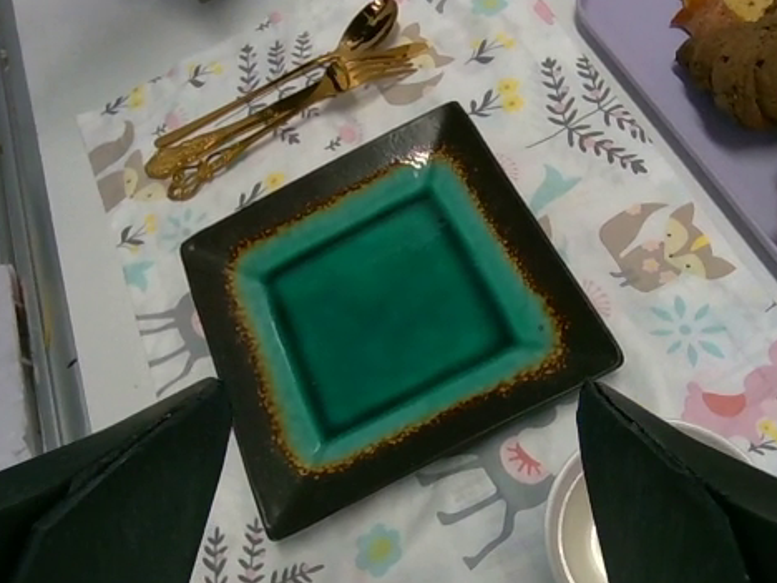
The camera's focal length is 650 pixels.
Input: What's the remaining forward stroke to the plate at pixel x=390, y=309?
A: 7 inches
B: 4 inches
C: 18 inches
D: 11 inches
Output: A
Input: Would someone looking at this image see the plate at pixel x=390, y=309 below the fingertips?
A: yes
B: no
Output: B
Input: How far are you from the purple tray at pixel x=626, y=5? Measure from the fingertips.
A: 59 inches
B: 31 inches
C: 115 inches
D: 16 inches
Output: D
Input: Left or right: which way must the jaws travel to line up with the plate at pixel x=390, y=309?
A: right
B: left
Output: B
